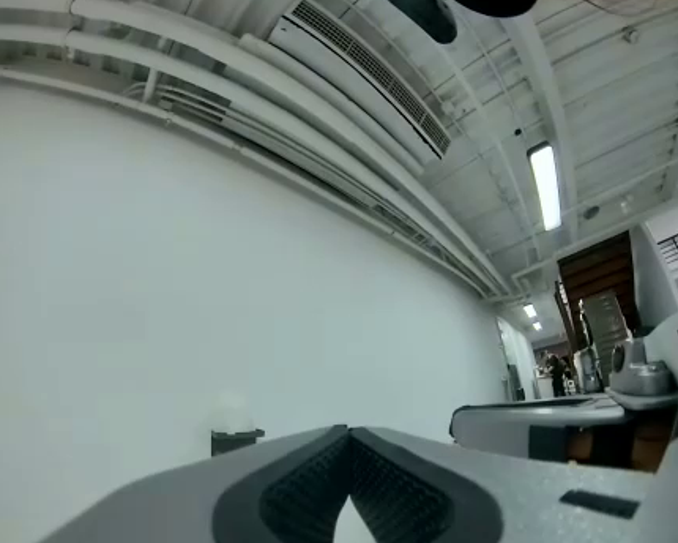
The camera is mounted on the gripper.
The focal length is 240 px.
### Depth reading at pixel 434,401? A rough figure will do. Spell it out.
One hundred fifty-five centimetres

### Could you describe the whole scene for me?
A wide, distorted view looks up along a large blank white wall towards a white ceiling with exposed pipes, a long vented unit and bright lights. Dark gripper fingers on a grey body fill the bottom edge. On the right, the room stretches back past a grey surface with equipment on it and some dark brown panelling.

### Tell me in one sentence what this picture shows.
It shows an indoor space seen from behind a dark two-fingered gripper, with a plain white wall, exposed ceiling pipes and equipment off to the right.

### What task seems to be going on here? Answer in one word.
Unclear

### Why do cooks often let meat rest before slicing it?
Resting helps the meat hold on to more of its juices when it is cut.

